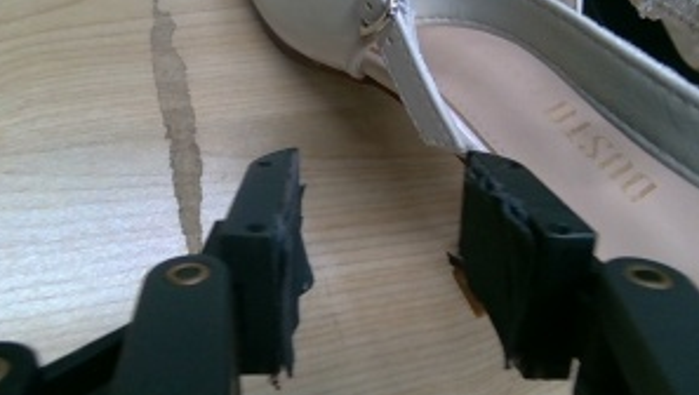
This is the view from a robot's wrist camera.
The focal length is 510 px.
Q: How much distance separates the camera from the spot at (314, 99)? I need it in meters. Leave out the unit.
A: 0.160
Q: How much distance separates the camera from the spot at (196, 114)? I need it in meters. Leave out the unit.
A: 0.144
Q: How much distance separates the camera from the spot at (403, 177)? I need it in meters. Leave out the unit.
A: 0.163
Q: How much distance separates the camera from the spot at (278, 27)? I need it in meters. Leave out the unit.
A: 0.147
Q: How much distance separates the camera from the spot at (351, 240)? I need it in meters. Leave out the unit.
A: 0.150
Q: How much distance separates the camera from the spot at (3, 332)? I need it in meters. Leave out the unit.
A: 0.112
